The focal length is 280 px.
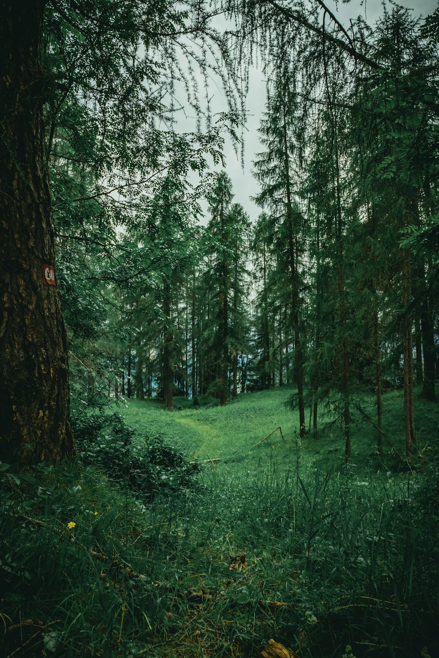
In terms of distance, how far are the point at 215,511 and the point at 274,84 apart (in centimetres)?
396

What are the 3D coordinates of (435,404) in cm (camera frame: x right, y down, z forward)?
(860, 300, 1105)

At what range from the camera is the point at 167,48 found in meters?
2.32

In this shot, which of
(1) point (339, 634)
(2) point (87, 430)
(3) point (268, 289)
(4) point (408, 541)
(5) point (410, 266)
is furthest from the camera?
(3) point (268, 289)

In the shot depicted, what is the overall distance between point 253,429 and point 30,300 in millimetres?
13387

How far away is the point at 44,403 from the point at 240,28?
3.39 metres

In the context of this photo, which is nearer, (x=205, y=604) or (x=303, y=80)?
(x=205, y=604)

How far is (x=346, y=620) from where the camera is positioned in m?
1.33

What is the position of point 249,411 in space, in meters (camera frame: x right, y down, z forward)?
(2.02, 5.52, 18.62)

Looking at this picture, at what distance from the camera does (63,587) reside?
1419mm

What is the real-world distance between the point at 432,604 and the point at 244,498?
99.8 inches

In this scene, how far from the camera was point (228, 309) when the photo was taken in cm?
2391

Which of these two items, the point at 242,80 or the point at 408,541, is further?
the point at 242,80

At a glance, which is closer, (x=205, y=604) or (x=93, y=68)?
(x=205, y=604)

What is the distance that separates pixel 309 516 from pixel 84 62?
14.0 ft

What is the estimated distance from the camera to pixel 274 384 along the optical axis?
105ft

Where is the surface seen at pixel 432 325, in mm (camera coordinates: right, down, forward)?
(3679, -64, 4793)

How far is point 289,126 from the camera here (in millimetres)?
2201

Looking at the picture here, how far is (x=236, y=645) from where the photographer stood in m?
1.39

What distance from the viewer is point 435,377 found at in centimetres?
1107

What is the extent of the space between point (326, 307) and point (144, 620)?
9.78 m

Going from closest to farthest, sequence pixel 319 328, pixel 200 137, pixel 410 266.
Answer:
pixel 200 137 < pixel 410 266 < pixel 319 328

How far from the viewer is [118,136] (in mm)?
2783
